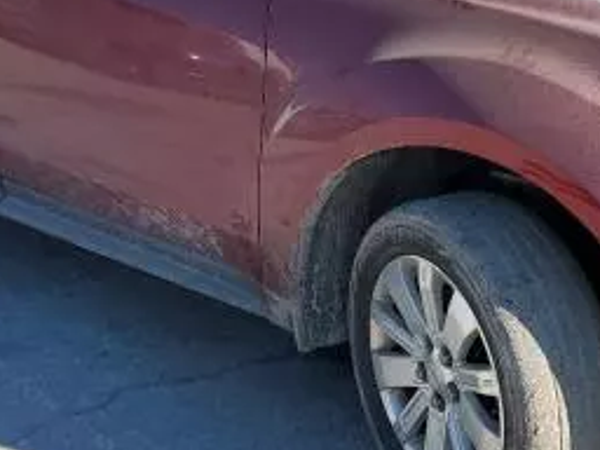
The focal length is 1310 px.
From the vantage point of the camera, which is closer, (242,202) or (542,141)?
(542,141)

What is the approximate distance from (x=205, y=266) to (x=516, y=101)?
46.2 inches

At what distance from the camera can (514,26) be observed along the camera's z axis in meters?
2.74

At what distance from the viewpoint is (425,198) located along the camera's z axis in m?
3.02

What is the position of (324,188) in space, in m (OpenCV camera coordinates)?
(0.06, -0.09, 3.07)

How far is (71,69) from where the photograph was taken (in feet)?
12.1

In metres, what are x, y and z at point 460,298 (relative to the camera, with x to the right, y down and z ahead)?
(0.35, 0.16, 2.82)

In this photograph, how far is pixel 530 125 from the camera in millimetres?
2607

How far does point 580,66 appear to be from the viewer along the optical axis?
8.57 feet

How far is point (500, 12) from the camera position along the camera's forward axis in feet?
9.13

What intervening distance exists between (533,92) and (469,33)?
24 centimetres

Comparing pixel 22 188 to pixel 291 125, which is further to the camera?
pixel 22 188

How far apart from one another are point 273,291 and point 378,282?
0.37 metres

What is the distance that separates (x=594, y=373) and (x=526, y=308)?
19cm

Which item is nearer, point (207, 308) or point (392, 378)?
point (392, 378)

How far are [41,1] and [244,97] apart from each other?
87cm

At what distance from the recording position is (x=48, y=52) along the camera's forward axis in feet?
12.3

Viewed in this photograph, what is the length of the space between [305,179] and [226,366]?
0.98 meters

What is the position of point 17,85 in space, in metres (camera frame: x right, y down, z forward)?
(-0.83, -0.41, 3.92)

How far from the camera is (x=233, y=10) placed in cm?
324

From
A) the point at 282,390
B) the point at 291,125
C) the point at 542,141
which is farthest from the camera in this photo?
the point at 282,390

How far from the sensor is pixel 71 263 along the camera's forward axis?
467 cm

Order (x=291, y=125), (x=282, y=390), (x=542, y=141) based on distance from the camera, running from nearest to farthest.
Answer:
(x=542, y=141) < (x=291, y=125) < (x=282, y=390)
